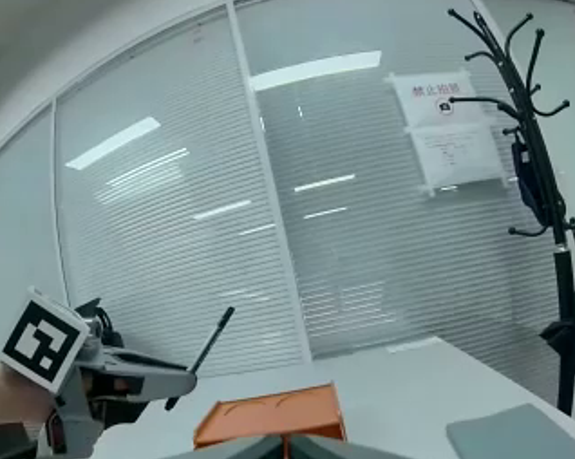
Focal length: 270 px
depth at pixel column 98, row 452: 41.0 cm
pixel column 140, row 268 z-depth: 105.1 cm
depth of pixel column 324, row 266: 94.9 cm
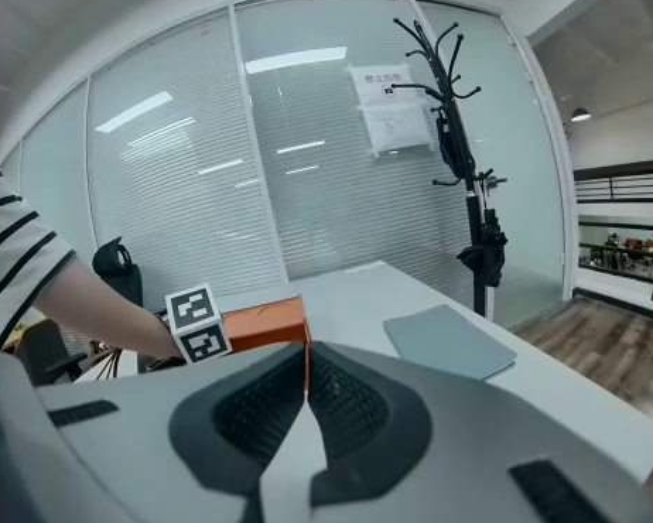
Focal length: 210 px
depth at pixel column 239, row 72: 76.8 cm
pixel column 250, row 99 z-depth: 81.8 cm
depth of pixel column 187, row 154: 83.4 cm
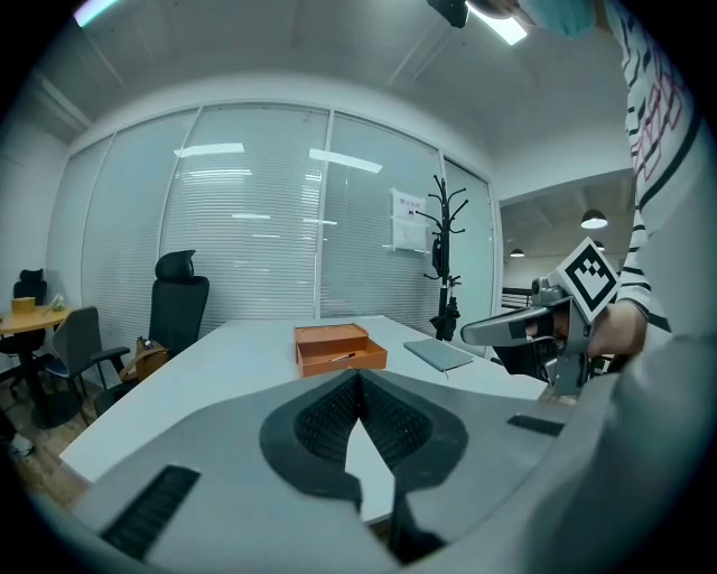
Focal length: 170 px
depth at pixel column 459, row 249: 153.7 cm
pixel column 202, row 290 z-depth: 65.0 cm
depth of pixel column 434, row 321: 106.1 cm
